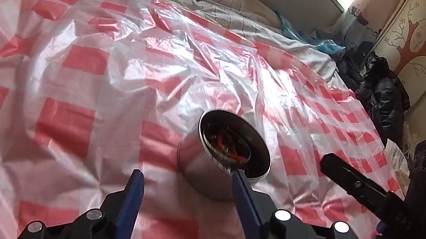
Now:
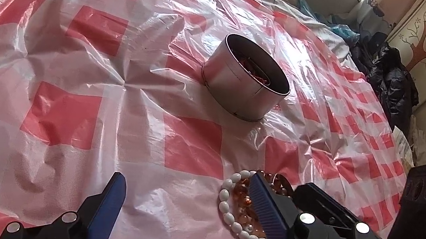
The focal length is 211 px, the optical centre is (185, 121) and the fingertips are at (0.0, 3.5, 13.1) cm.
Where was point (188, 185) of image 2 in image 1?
out of view
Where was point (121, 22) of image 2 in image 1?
[87, 115]
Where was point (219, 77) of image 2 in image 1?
[194, 164]
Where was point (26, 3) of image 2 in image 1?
out of view
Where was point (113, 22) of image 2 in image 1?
[79, 117]
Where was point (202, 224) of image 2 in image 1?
out of view
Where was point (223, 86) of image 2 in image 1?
[198, 173]
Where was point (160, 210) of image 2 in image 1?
out of view
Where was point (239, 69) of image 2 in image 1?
[213, 160]
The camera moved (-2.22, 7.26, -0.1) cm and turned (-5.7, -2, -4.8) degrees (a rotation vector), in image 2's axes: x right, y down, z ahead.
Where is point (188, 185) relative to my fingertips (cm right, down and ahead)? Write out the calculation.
Same point in image 1: out of view, so can't triangulate
Depth by eye ≈ 14.9 cm
Right of the camera ≈ 0.2 cm
Down from the camera ≈ 4.7 cm
From the fingertips = (right, down, depth) - fingertips = (0.2, 4.7, 14.9) - (0.0, 3.5, 13.1) = (0.2, 1.2, 1.8) cm
Would closing now pinch that exact spot? maybe
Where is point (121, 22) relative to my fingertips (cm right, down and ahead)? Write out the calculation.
Same point in image 1: (87, 115)
Lens distortion: too large to triangulate
Depth by eye ≈ 20.4 cm
Right of the camera ≈ -7.1 cm
Down from the camera ≈ -10.8 cm
From the fingertips = (right, down, depth) - fingertips = (-7.1, -10.8, 20.4) - (0.0, 3.5, 13.1) = (-7.1, -14.3, 7.3) cm
Would closing now pinch that exact spot? no
